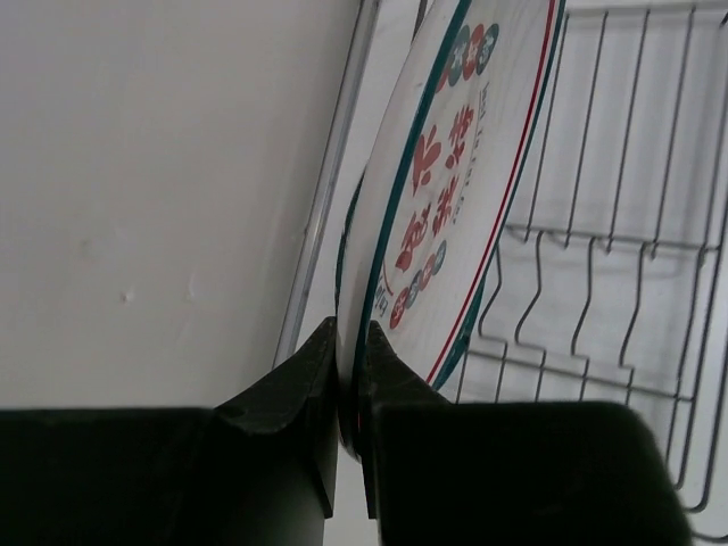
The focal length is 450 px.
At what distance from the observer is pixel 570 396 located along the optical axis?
1.160 ft

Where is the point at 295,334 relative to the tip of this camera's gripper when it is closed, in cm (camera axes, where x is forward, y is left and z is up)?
(31.0, 6.8, -4.1)

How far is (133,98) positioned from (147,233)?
0.092m

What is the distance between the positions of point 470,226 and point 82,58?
0.803ft

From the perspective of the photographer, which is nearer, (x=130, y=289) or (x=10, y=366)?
(x=10, y=366)

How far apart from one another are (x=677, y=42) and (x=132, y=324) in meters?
0.483

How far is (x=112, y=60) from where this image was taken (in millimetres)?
275

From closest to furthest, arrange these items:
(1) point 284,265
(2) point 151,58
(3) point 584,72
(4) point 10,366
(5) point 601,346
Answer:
(4) point 10,366 < (2) point 151,58 < (5) point 601,346 < (3) point 584,72 < (1) point 284,265

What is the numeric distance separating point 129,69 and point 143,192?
80 millimetres

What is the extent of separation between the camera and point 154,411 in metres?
0.034

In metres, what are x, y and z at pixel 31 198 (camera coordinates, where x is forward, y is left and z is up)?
(0.248, 0.189, 0.046)

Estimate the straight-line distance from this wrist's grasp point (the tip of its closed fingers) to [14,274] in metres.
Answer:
0.217

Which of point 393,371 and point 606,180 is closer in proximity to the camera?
point 393,371

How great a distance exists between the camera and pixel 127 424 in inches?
1.30

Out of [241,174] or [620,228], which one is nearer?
[620,228]

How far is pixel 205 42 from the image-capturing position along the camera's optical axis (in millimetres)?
337

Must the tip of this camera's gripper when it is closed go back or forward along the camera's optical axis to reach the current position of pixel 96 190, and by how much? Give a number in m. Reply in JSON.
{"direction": "forward", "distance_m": 0.132}

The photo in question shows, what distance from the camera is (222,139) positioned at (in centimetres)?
37.2

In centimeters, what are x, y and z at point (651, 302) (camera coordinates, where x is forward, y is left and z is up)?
(34.3, -22.1, -1.8)

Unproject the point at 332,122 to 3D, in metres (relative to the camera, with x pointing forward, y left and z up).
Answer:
(0.488, 0.038, 0.172)

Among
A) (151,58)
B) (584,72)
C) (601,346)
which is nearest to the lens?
(151,58)

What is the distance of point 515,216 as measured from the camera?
387 millimetres

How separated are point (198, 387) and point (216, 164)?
0.651 feet

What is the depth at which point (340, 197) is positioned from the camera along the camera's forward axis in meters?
0.460

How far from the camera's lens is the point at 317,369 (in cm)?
9.7

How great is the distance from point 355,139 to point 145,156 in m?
0.217

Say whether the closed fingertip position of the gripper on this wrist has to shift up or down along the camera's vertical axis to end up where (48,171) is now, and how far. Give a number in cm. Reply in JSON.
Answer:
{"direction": "up", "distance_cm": 7.8}
